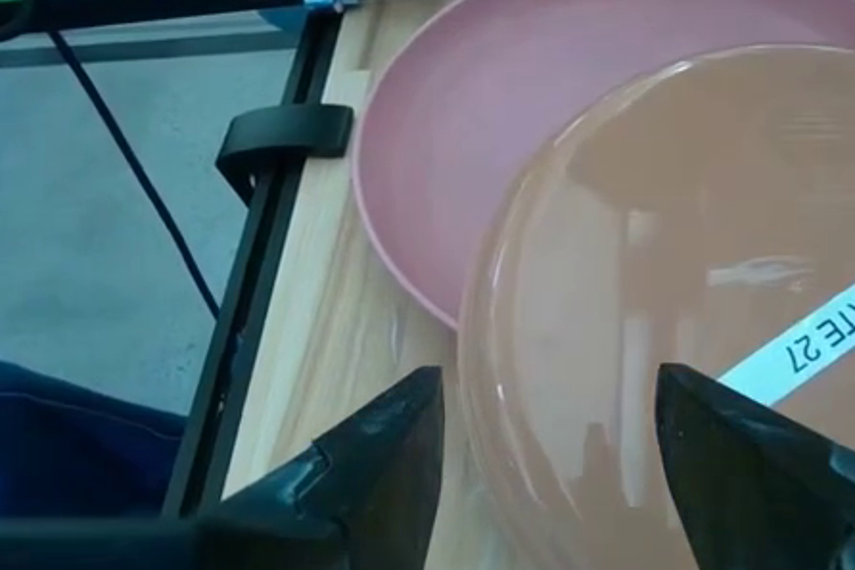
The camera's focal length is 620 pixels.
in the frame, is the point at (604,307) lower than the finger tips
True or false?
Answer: False.
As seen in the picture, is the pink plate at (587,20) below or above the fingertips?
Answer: Above.
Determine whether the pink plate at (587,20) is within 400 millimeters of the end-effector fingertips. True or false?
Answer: True.
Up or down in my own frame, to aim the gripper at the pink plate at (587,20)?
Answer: Up.
